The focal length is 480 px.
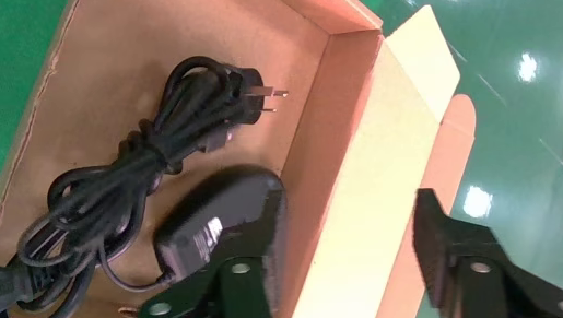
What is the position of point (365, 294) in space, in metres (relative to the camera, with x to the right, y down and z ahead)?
(0.079, 0.126, 0.431)

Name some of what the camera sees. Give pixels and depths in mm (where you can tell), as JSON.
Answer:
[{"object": "lid", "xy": [372, 209], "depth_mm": 423}, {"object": "mouse", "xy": [209, 223]}]

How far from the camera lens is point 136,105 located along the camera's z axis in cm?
28.8

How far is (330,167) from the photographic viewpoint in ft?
1.119

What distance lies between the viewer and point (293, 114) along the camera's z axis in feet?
1.175

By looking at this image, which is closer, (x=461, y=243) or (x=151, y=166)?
(x=461, y=243)

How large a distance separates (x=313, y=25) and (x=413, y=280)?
27.5cm

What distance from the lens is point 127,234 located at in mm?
261

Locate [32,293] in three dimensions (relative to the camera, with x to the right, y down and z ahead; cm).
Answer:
(-12.0, 6.5, 23.5)

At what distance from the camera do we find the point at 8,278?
227 mm

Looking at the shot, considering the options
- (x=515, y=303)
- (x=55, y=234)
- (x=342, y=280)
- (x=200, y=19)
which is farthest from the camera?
(x=342, y=280)

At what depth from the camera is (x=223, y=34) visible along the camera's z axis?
317 millimetres

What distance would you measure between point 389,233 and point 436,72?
0.162m

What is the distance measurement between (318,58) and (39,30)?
0.186 meters

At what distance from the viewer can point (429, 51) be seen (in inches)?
17.69

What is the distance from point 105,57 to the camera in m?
0.275

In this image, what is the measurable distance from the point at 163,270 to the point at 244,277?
0.200 meters

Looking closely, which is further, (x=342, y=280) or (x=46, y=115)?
(x=342, y=280)
